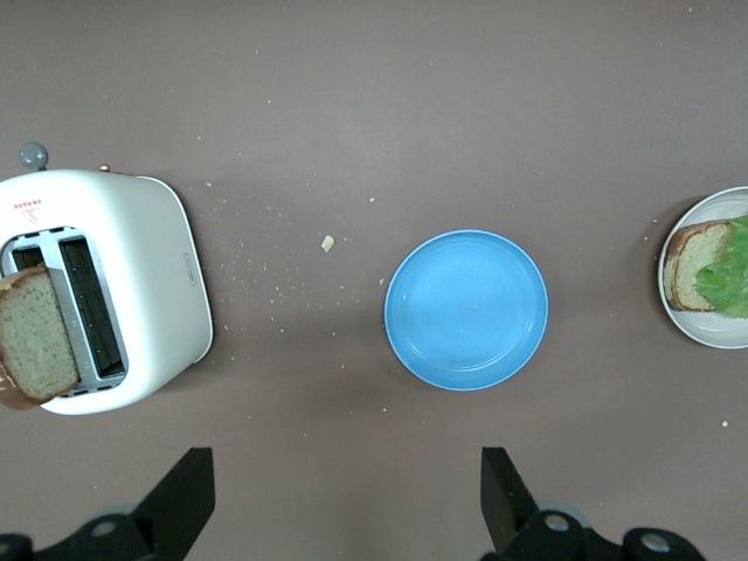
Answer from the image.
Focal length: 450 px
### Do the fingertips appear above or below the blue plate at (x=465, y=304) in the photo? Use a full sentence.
In the photo, the fingertips are below the blue plate at (x=465, y=304).

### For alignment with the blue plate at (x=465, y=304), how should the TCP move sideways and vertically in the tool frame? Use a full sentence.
You point straight at the blue plate at (x=465, y=304) after moving 119 millimetres to the right and 4 millimetres up.

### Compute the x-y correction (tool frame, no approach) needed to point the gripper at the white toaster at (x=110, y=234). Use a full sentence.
Aligning the claw with the white toaster at (x=110, y=234) in the gripper's frame takes 222 millimetres to the left and 86 millimetres up.

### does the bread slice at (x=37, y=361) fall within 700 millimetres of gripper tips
Yes.

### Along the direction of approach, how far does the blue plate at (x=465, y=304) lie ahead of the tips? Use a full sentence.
The forward distance from the fingertips along the approach axis to the blue plate at (x=465, y=304) is 400 millimetres.

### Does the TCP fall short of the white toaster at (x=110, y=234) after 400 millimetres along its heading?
No.

